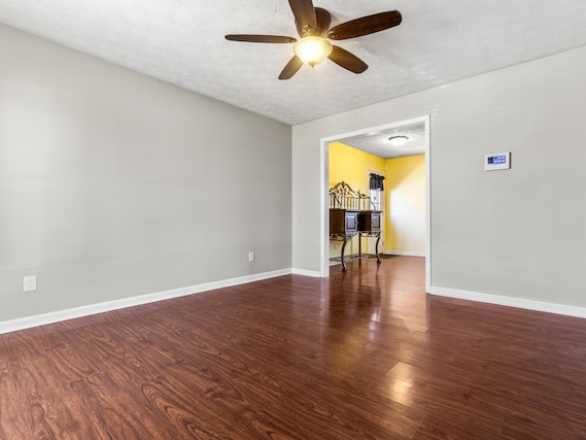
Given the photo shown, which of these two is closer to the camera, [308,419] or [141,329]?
[308,419]

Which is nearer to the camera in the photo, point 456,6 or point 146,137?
point 456,6

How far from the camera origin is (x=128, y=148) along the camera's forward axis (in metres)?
3.18

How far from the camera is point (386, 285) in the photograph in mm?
3934

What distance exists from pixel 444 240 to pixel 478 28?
6.83 feet

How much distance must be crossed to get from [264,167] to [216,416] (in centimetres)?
359

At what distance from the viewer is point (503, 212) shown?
9.84 ft

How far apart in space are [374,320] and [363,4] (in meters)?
2.49

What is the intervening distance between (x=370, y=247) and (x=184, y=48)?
5.70 metres

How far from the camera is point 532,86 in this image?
2.82m

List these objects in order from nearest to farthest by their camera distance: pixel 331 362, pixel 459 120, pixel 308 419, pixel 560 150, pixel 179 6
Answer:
1. pixel 308 419
2. pixel 331 362
3. pixel 179 6
4. pixel 560 150
5. pixel 459 120

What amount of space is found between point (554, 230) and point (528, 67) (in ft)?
5.27

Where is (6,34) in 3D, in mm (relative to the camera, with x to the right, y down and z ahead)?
(-2302, -1496, 2530)

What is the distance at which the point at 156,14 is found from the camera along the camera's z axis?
2.32 metres

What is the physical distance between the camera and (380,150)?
6.67m

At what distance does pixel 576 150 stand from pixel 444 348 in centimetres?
224

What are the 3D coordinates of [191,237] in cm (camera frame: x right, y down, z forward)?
(-122, 21, 368)

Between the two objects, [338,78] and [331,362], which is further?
[338,78]

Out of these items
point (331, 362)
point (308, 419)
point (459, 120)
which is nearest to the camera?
point (308, 419)

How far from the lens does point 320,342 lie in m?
2.16

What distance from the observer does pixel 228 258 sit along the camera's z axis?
4.06m

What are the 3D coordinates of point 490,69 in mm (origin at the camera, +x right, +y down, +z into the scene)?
(2044, -1552, 2994)

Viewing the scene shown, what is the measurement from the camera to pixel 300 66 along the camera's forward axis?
2591 mm
